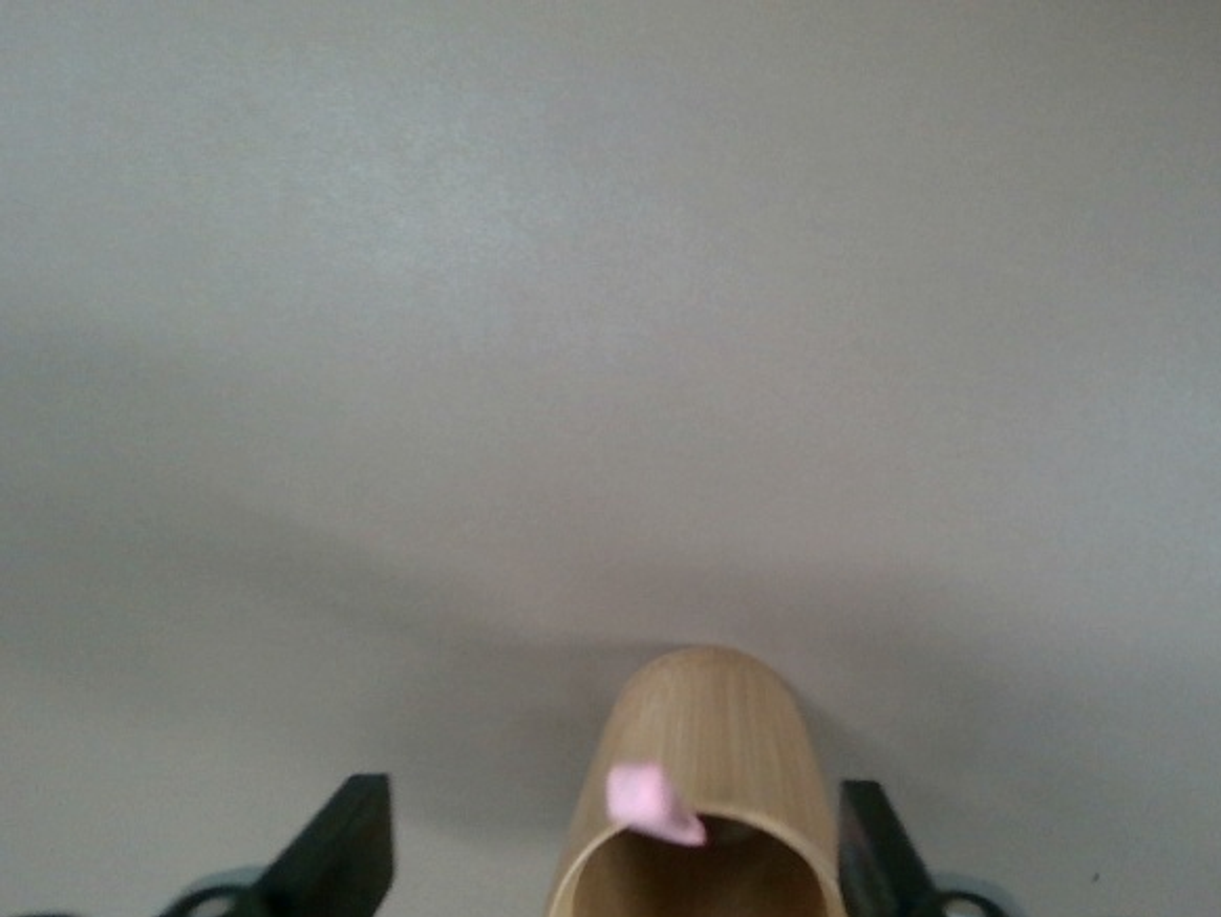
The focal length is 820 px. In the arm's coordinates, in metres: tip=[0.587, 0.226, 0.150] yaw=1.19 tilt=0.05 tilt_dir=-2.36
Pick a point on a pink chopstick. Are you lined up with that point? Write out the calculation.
Pink chopstick: at (657, 800)
Spot straight below the gripper: (662, 621)
Offset right in the image ≈ 0.006 m
Offset up in the image ≈ -0.014 m
Image right, in the arm's axes = (cos(yaw), sin(yaw)) = (cos(1.19), sin(1.19)) = (0.372, 0.928)
Image up, in the arm's axes = (-sin(yaw), cos(yaw)) = (-0.928, 0.372)
Move = offset right * image right + offset up * image up = 0.006 * (0.372, 0.928) + (-0.014) * (-0.928, 0.372) = (0.015, 0.000) m
New position = tip + move = (0.587, 0.226) + (0.015, 0.000) = (0.602, 0.226) m
Length of the move = sqrt(0.015^2 + 0.000^2) = 0.015 m
Lined up (within 0.02 m)? 0.015 < 0.02, so yes
